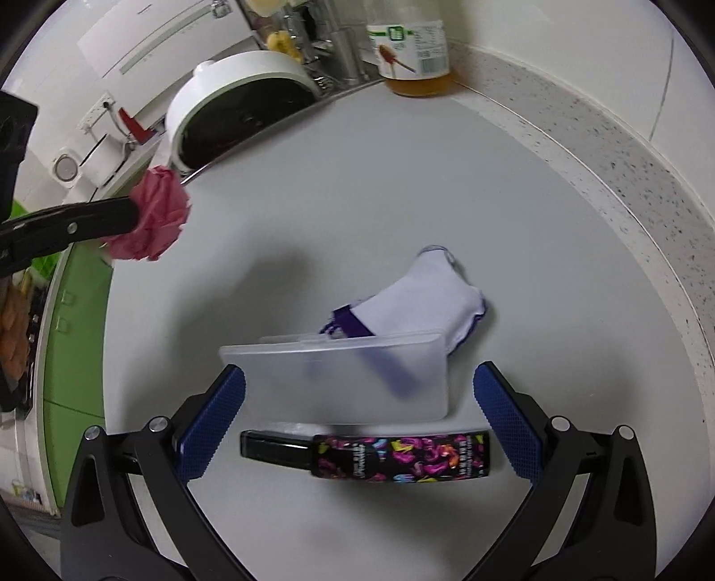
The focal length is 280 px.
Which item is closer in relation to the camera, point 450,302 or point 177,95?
point 450,302

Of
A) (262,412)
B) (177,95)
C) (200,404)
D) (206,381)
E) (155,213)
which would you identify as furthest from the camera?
(177,95)

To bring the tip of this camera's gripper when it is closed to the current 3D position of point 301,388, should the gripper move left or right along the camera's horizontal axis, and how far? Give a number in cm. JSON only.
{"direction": "left", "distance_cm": 2.8}

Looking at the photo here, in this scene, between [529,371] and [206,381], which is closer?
[529,371]

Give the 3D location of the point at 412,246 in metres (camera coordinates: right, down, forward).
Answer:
(0.035, -0.027, 0.171)

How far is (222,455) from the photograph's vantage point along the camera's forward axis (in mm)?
140

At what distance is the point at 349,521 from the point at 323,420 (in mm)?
62

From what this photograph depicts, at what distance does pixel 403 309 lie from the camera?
12.6cm

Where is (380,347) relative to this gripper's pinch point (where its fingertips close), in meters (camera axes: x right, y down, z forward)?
(0.008, -0.013, -0.019)

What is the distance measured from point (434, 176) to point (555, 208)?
0.097 m

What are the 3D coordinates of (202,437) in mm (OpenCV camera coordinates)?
(-49, 47, 68)

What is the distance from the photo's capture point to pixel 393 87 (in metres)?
0.261

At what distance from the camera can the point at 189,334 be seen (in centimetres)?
18.9

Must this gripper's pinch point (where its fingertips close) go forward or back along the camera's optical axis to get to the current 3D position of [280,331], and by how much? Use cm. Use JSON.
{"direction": "forward", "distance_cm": 3.9}

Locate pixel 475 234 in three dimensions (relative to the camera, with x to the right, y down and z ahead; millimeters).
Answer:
(76, -35, 163)

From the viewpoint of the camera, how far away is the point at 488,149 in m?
0.195

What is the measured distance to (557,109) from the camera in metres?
0.154

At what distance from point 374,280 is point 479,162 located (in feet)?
0.438

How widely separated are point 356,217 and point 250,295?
9.5 centimetres

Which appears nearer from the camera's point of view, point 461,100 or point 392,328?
point 392,328

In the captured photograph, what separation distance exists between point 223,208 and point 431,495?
0.955 ft

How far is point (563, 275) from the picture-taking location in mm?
135

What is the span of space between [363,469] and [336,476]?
0.55 inches

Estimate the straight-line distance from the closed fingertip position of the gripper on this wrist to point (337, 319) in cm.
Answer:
2.5

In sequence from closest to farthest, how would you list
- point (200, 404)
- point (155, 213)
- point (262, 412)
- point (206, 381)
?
point (200, 404) → point (155, 213) → point (262, 412) → point (206, 381)

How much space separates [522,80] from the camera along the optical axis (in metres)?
0.169

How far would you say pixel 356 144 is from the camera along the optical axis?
9.33 inches
